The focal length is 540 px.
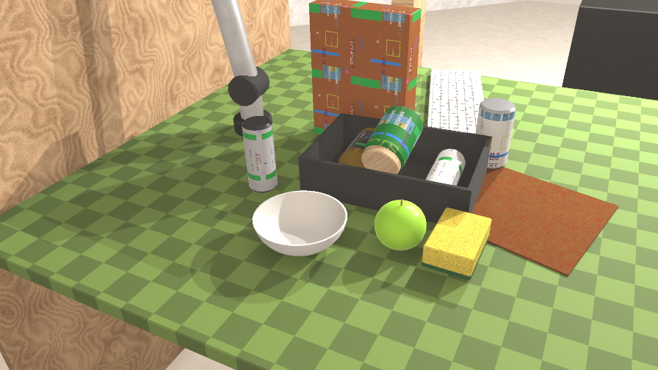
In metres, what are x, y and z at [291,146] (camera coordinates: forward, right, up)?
(1.141, -0.080, 0.082)

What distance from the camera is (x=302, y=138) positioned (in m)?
1.172

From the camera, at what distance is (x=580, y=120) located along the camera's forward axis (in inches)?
47.94

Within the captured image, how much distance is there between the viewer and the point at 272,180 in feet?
3.220

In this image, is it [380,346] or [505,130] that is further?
[505,130]

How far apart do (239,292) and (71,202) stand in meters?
0.417

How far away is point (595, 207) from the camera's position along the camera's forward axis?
3.017 ft

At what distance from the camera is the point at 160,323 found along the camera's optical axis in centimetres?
71.9

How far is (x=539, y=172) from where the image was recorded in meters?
1.028

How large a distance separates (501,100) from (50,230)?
83.5cm

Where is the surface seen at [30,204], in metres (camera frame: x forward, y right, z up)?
(0.973, -0.542, -0.035)

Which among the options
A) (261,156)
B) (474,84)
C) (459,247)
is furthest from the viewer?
(474,84)

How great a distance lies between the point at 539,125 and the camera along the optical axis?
3.928ft

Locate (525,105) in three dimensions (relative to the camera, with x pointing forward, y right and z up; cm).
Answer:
(129.3, 47.4, 19.2)

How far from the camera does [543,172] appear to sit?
102.6cm

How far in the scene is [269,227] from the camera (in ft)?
2.850

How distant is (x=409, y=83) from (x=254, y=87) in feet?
1.057

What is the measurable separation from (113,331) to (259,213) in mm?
648

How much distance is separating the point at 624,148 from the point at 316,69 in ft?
2.135

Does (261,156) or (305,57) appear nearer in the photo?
(261,156)

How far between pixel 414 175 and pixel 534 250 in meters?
0.275

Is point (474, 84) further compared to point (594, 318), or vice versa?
point (474, 84)

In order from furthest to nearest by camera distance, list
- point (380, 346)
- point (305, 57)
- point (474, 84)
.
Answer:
point (305, 57) > point (474, 84) > point (380, 346)
